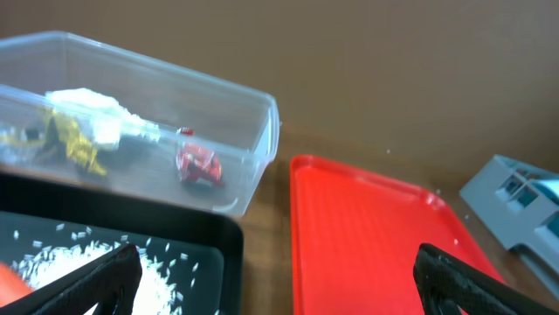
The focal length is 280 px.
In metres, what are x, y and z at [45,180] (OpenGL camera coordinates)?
(-0.207, -0.020, -0.248)

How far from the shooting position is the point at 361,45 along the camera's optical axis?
54.5 cm

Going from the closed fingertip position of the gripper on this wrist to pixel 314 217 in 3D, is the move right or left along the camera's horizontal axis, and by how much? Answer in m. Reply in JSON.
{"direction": "right", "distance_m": 0.047}

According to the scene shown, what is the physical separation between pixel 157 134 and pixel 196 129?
178mm

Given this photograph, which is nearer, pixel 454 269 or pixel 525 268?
pixel 454 269

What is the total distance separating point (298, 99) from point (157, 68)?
11.39 inches

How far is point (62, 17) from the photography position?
0.501m

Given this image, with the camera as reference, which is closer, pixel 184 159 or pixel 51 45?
pixel 184 159

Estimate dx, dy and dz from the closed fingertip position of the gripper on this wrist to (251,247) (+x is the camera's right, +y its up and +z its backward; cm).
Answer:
(-3.1, -6.3, -21.5)

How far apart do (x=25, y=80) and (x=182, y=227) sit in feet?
0.877

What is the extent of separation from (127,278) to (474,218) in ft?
2.011

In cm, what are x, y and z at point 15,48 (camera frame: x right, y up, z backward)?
(-29.5, 12.2, -31.4)

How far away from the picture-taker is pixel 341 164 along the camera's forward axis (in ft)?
1.629

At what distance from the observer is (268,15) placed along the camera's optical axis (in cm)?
51.3

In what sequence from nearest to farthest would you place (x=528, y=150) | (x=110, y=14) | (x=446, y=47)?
(x=110, y=14) → (x=446, y=47) → (x=528, y=150)

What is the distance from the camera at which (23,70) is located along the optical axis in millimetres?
328

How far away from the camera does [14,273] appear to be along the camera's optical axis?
0.676 ft

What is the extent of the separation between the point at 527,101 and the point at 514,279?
41.9cm

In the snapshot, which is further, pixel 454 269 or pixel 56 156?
pixel 56 156

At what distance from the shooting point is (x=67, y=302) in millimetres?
64

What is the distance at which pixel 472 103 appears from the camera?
61.6cm

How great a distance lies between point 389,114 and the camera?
0.623 metres

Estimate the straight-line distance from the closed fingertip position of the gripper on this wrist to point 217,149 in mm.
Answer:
190

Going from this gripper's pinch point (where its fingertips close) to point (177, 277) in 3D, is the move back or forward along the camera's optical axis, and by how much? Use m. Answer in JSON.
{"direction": "forward", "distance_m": 0.155}

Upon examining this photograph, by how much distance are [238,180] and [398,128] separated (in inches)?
18.64

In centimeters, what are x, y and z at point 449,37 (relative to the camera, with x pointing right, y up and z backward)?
(32.7, 23.3, -54.2)

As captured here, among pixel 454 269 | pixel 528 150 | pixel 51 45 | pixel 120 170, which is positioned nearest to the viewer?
pixel 454 269
